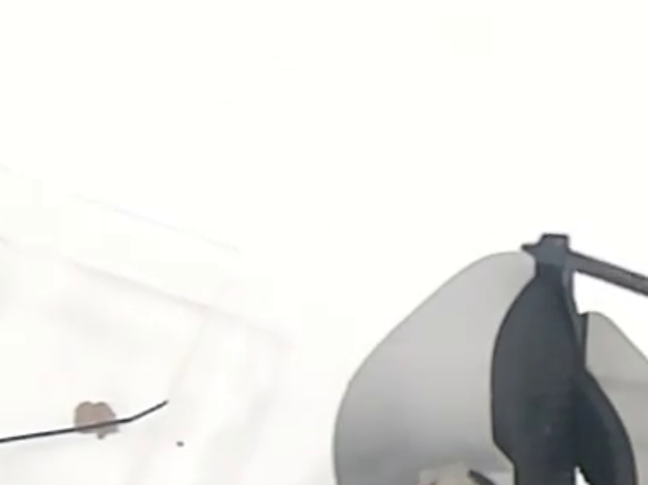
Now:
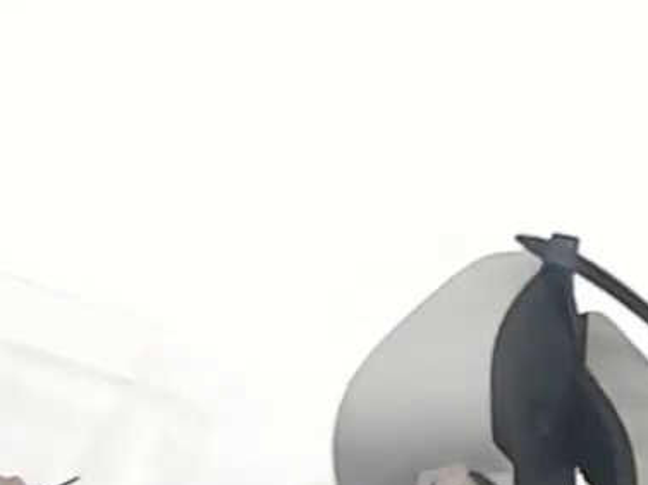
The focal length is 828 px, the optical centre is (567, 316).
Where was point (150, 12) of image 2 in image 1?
out of view
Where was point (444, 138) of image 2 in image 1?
[516, 54]
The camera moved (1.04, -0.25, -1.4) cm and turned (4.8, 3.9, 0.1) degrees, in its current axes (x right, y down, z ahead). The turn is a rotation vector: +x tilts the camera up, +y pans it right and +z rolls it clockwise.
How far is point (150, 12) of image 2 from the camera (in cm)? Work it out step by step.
Same point in image 1: out of view, so can't triangulate
Depth by eye ≈ 38.0 cm
